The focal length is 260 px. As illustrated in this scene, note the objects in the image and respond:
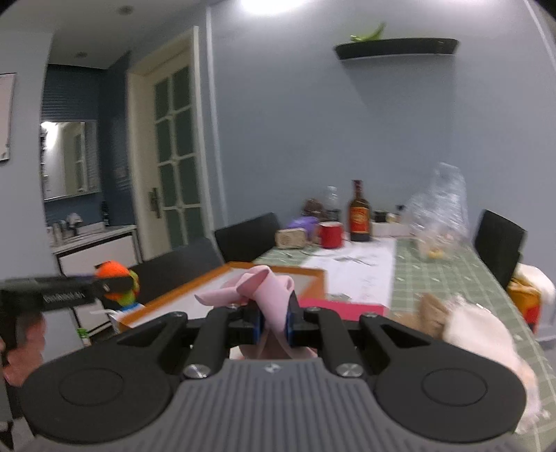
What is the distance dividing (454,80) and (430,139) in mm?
345

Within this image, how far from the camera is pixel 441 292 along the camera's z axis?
54.2 centimetres

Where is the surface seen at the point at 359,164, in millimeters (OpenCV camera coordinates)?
(399, -321, 1152)

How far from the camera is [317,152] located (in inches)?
48.04

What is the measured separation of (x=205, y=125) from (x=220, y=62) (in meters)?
0.415

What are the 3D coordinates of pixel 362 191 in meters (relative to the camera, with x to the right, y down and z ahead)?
(0.417, -0.197, 1.178)

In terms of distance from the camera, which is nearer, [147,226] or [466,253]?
[466,253]

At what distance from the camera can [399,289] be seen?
0.600 m

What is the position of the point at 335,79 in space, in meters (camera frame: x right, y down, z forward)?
(0.296, -0.745, 1.087)

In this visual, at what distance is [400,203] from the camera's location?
1.117m

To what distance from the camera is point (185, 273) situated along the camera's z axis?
2.291ft

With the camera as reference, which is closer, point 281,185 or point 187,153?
point 281,185

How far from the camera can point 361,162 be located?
1.146m

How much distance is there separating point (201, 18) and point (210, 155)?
39.62 inches

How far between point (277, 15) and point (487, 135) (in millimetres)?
1260

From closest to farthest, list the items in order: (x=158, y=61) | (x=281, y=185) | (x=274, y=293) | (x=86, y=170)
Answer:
(x=274, y=293)
(x=281, y=185)
(x=158, y=61)
(x=86, y=170)

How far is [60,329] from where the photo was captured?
117.0cm

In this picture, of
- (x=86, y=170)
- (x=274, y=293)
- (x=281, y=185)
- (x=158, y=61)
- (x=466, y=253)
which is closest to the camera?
(x=274, y=293)

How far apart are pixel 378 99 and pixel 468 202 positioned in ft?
2.113

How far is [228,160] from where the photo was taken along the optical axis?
4.710 feet

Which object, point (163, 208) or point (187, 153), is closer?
point (187, 153)

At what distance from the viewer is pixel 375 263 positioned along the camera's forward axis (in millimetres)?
798

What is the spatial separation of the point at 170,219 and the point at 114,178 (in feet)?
2.258
